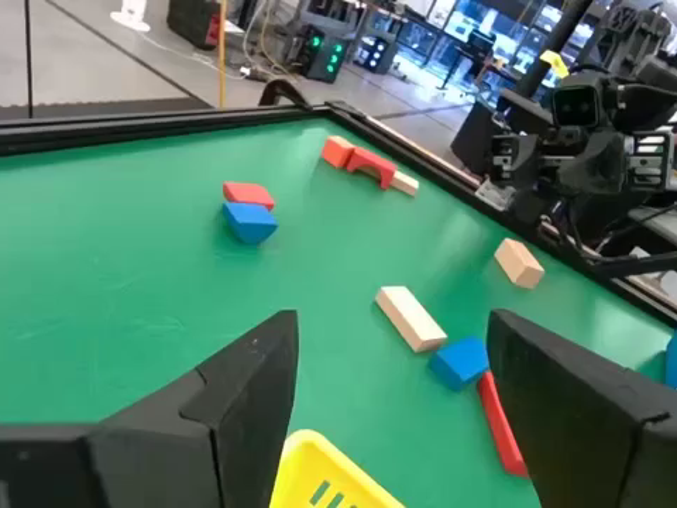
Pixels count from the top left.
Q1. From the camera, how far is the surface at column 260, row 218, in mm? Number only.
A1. 377

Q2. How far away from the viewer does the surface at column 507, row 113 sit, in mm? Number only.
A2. 1172

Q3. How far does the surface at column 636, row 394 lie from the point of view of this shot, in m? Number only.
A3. 0.064

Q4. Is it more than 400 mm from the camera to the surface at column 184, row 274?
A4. nope

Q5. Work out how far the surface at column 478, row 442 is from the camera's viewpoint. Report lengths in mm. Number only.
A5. 299

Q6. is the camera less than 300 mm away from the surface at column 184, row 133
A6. nope

